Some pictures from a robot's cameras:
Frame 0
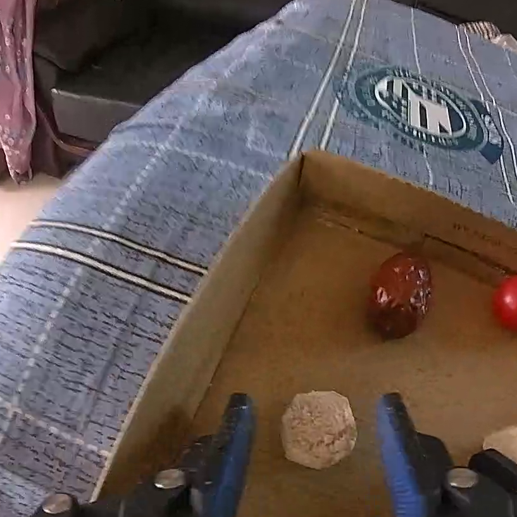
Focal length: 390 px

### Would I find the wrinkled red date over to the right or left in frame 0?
right

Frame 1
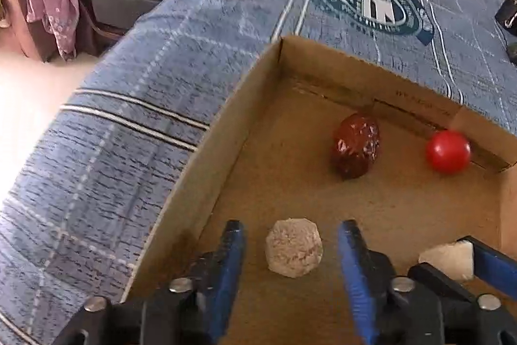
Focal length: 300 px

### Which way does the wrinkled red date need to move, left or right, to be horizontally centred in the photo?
left

